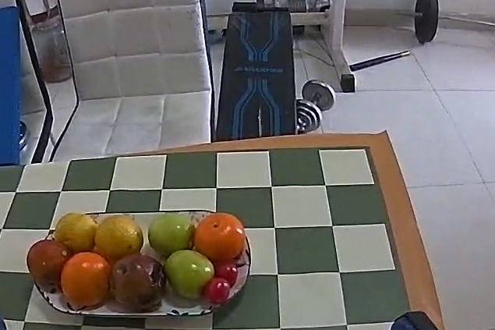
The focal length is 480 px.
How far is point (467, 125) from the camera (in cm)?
180.1
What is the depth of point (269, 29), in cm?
200.5
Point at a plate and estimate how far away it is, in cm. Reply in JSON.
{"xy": [175, 305], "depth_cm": 55.2}
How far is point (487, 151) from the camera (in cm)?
168.6
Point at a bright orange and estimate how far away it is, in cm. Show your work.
Location: (219, 235)
Endpoints: (193, 237), (245, 237)
Apparent span = 245 - 193 = 52 px
Actual span ≈ 6.2 cm
Distance from the camera = focal length · actual span / apparent span = 480 · 6.2 / 52 = 57.2 cm
